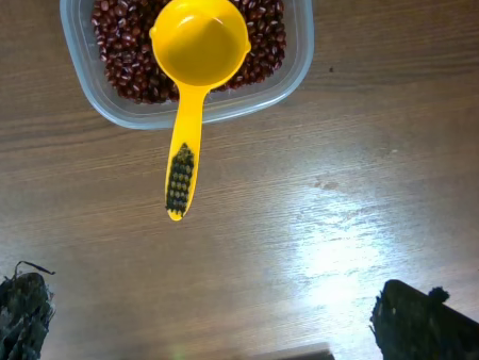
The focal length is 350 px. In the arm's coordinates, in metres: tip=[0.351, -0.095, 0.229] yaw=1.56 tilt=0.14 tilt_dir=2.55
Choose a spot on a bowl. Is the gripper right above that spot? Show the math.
Bowl: at (232, 103)
Going straight down, the gripper lands at: (201, 149)
Error right in the image ≈ 0.024 m
Error up in the image ≈ 0.028 m
Image right, in the arm's axes = (cos(yaw), sin(yaw)) = (cos(1.56), sin(1.56)) = (0.011, 1.000)
Image up, in the arm's axes = (-sin(yaw), cos(yaw)) = (-1.000, 0.011)
Move = error right · image right + error up · image up = 0.024 · (0.011, 1.000) + 0.028 · (-1.000, 0.011) = (-0.028, 0.024) m
Goal = tip + move = (0.351, -0.095) + (-0.028, 0.024) = (0.323, -0.071) m
Length of the move = √((-0.028)² + 0.024²) = 0.037 m
Lined up (within 0.02 m)? 0.037 ≥ 0.02, so no
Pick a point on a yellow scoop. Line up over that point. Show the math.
Yellow scoop: at (199, 31)
Going straight down, the gripper lands at: (201, 149)
Error right in the image ≈ 0.000 m
Error up in the image ≈ 0.078 m
Image right, in the arm's axes = (cos(yaw), sin(yaw)) = (cos(1.56), sin(1.56)) = (0.011, 1.000)
Image up, in the arm's axes = (-sin(yaw), cos(yaw)) = (-1.000, 0.011)
Move = error right · image right + error up · image up = 0.000 · (0.011, 1.000) + 0.078 · (-1.000, 0.011) = (-0.078, 0.001) m
Goal = tip + move = (0.351, -0.095) + (-0.078, 0.001) = (0.273, -0.094) m
Length of the move = √((-0.078)² + 0.001²) = 0.078 m
Lined up before the move (within 0.02 m)? 0.078 ≥ 0.02, so no
